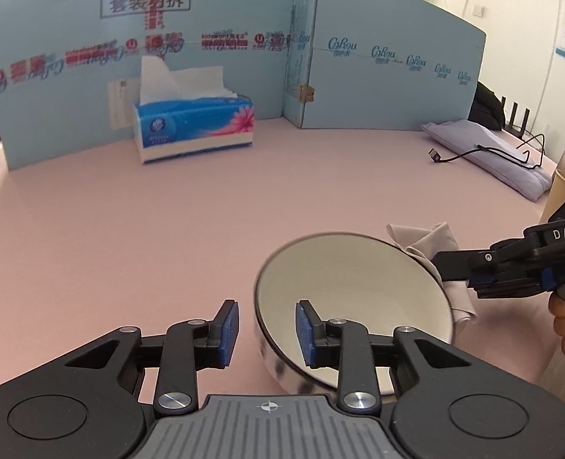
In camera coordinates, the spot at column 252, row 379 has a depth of 19.3cm.
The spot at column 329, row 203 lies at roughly 38.3cm from the camera.
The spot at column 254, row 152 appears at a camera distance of 47.8cm.
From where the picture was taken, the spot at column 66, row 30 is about 31.9cm away.
